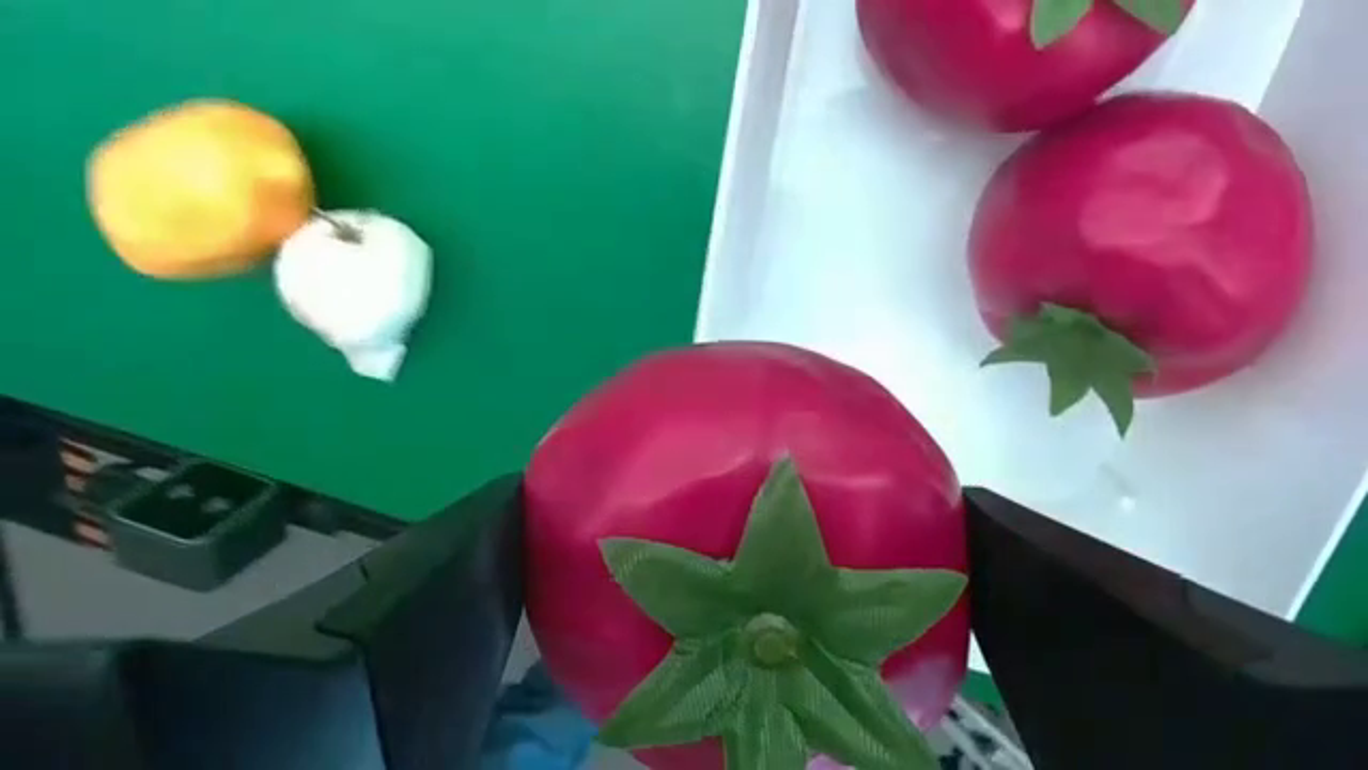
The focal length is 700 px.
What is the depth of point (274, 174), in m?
0.211
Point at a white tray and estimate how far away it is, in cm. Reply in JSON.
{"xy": [1223, 495], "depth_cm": 18.7}
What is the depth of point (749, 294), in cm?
22.5
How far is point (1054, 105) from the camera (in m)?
0.149
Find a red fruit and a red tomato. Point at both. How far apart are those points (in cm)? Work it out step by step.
Red fruit: at (1142, 221), depth: about 14.3 cm
Red tomato: at (648, 469), depth: about 8.8 cm
Gap in the image plane: about 10.9 cm
Depth gap = 14.3 - 8.8 = 5.5 cm
Straight-line distance = sqrt(gap in the image plane^2 + depth gap^2) = sqrt(10.9^2 + 5.5^2) = 12.2 cm
